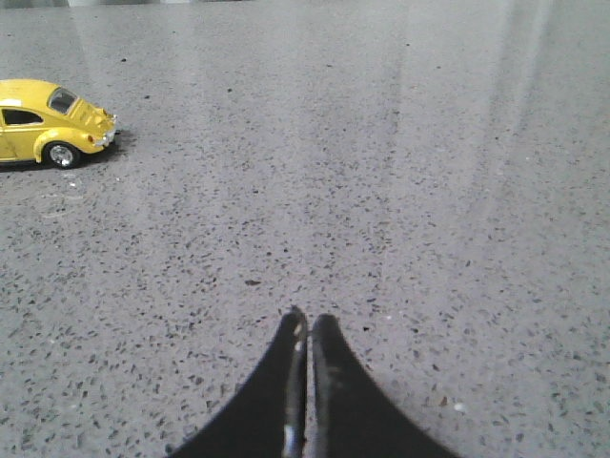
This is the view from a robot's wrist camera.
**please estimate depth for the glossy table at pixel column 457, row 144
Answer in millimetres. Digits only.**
279

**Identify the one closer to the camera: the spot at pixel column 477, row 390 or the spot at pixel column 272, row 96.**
spot at pixel column 477, row 390

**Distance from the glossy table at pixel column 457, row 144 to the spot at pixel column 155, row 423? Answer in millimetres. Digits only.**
220

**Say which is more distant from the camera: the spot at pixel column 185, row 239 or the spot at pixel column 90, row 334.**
spot at pixel column 185, row 239

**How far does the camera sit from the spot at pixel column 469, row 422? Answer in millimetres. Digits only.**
142

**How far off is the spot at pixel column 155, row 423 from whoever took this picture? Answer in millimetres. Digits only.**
143

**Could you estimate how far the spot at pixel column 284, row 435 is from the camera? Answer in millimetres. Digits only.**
66

